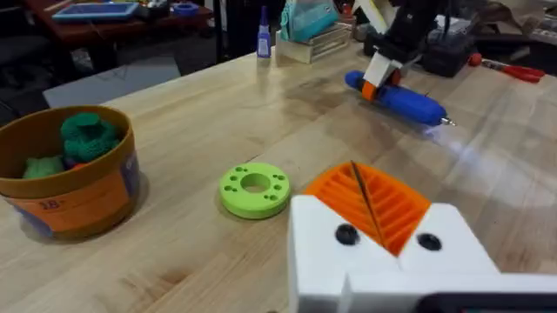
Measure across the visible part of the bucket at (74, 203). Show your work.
Physical size ≈ 15.4 cm
Edge pixels: (69, 107), (69, 238)
Size in pixels = 238 - 107 = 131 px
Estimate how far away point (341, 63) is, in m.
0.78
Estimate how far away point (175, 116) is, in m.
0.56
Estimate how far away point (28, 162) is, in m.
0.35
